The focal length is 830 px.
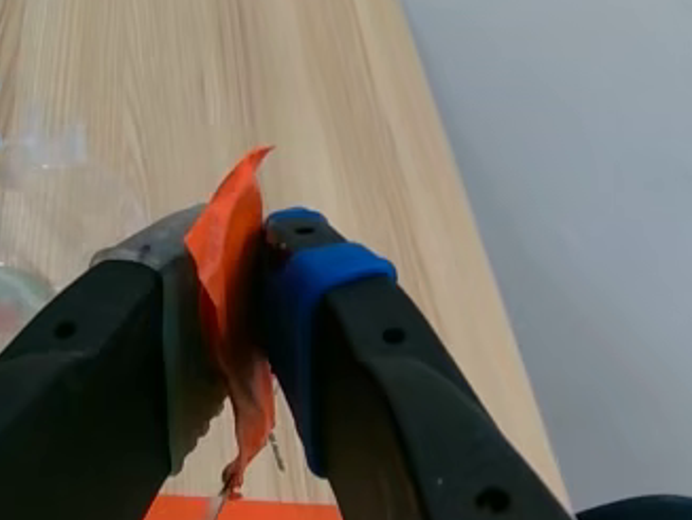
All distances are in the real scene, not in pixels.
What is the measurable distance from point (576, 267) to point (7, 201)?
2.527ft

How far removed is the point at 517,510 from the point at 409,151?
2.263ft

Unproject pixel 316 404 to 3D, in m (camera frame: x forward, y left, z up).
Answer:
(0.108, 0.004, -0.019)

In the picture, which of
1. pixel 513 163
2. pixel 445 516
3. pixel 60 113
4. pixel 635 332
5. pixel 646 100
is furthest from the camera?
pixel 635 332

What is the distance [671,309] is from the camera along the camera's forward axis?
1.052m

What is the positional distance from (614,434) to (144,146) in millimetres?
882

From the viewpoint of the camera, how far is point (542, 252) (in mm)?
1074

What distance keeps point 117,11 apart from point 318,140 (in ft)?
0.619

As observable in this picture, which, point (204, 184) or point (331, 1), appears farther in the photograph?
point (331, 1)

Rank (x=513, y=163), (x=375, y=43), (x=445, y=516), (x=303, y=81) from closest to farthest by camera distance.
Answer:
1. (x=445, y=516)
2. (x=303, y=81)
3. (x=375, y=43)
4. (x=513, y=163)

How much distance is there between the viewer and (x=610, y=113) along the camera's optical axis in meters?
0.940

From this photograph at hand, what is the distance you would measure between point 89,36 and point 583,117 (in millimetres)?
582

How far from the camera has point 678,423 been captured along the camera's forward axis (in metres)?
1.147

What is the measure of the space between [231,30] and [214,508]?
16.66 inches

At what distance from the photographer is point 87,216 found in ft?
1.407

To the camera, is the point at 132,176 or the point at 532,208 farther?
the point at 532,208

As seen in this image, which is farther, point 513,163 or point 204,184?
point 513,163

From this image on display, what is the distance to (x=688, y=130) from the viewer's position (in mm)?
919

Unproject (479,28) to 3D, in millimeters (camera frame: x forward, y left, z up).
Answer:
(940, -152, 266)

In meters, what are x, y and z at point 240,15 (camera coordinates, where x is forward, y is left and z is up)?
(0.726, 0.094, 0.218)

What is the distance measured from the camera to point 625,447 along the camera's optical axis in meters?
1.205

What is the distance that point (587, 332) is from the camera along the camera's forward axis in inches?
44.00

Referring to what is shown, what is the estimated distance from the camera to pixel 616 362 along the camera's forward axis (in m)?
1.127
